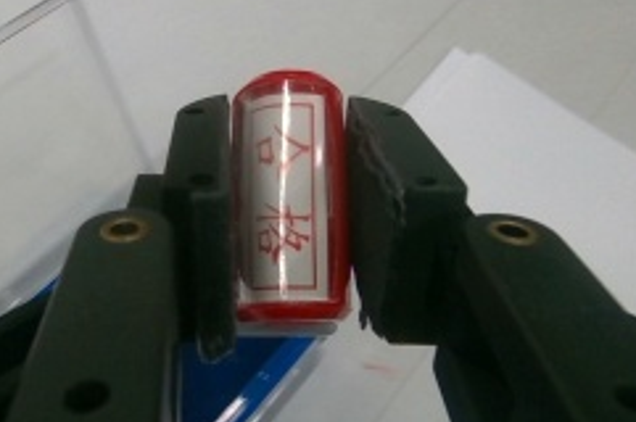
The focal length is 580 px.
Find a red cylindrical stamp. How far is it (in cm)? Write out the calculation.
Pixel: (288, 117)
Edges: (285, 72), (294, 319)
Span in pixels = √((294 − 285)² + (319 − 72)²) = 247 px
Actual span ≈ 4.6 cm
Distance from the camera = focal length × actual span ÷ span in pixels = 580 × 4.6 ÷ 247 = 10.8 cm
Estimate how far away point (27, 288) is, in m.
0.217
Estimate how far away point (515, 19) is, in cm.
31.1
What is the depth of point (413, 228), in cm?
8.3
